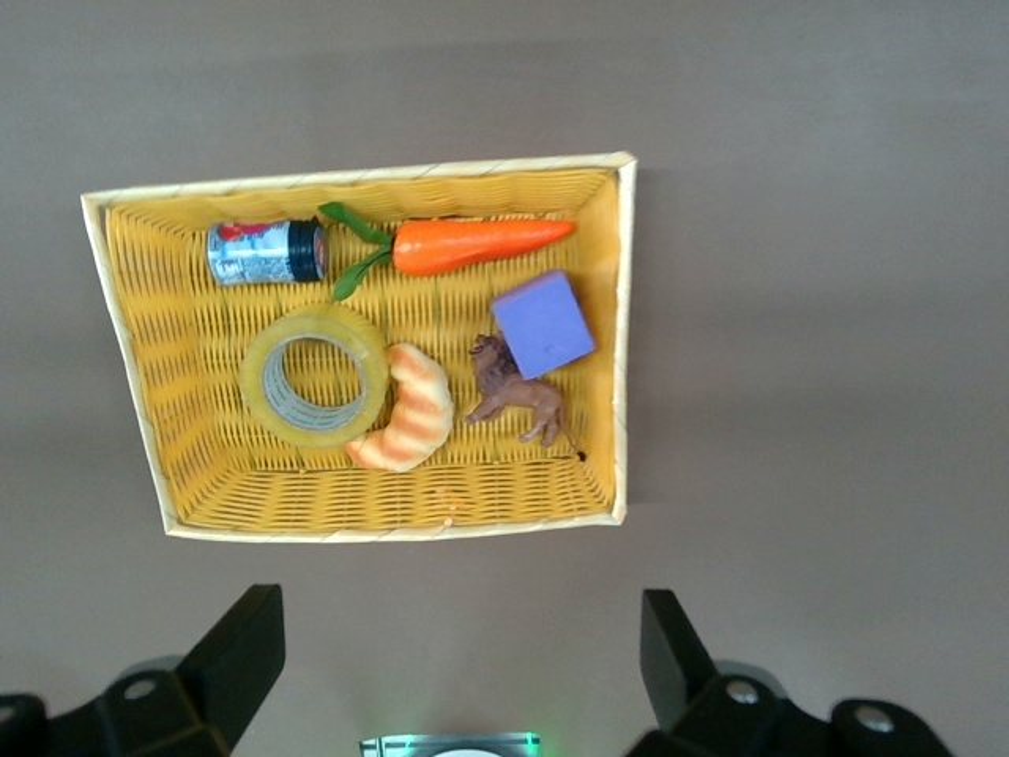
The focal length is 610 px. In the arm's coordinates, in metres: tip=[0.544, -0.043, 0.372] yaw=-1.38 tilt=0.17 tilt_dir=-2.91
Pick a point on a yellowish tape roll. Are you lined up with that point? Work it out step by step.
Yellowish tape roll: pixel (306, 425)
Where the gripper would land: (487, 335)
Offset right in the image ≈ -0.149 m
Offset up in the image ≈ -0.070 m
Image right, in the arm's axes = (cos(yaw), sin(yaw)) = (cos(-1.38), sin(-1.38)) = (0.190, -0.982)
Image up, in the arm's axes = (-sin(yaw), cos(yaw)) = (0.982, 0.190)
Move = offset right × image right + offset up × image up = -0.149 × (0.190, -0.982) + (-0.070) × (0.982, 0.190) = (-0.097, 0.133) m
New position = tip + move = (0.544, -0.043) + (-0.097, 0.133) = (0.447, 0.090) m
Length of the move = √((-0.097)² + 0.133²) = 0.165 m
Lined up (within 0.02 m)? 0.165 ≥ 0.02, so no
